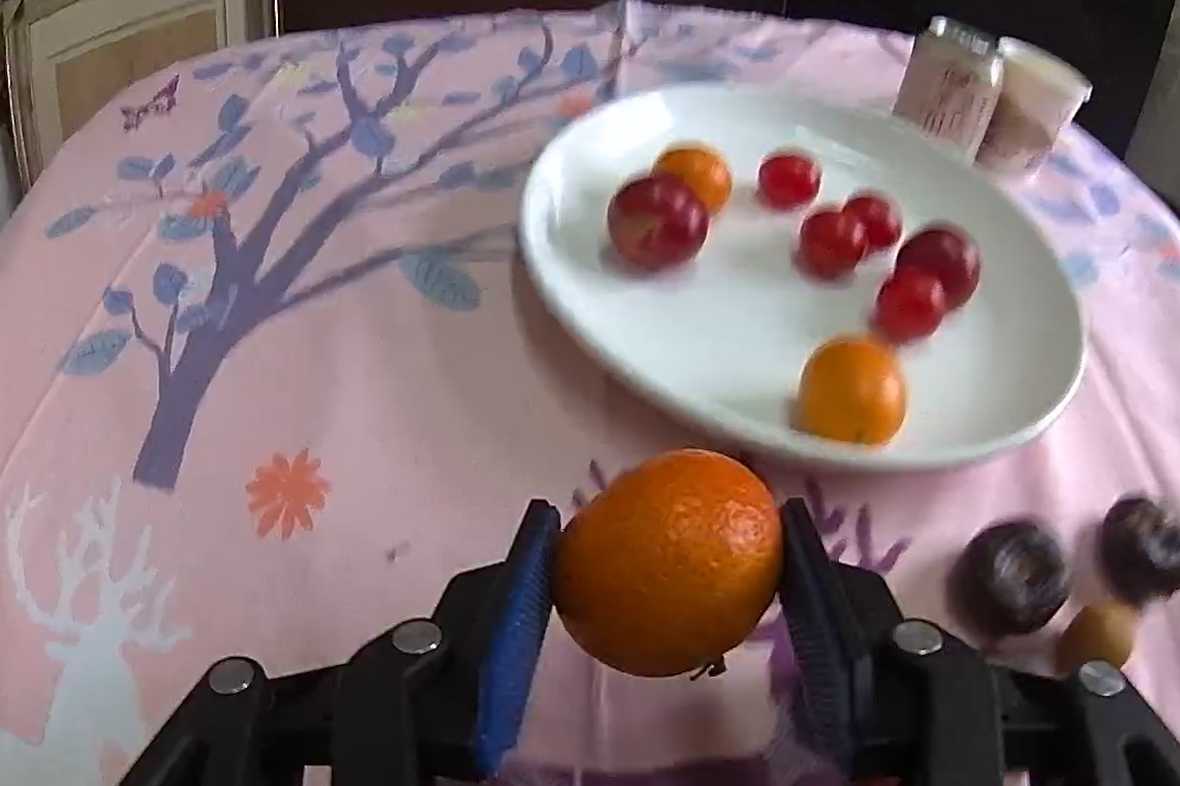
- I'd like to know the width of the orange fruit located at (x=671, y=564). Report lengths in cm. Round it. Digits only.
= 4
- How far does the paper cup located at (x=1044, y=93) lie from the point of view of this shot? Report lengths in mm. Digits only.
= 332
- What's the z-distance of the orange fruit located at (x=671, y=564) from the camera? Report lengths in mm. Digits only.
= 98
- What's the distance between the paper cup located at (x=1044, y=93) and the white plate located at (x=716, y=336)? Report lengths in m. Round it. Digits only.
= 0.29
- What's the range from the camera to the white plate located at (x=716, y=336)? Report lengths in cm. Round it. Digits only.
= 25
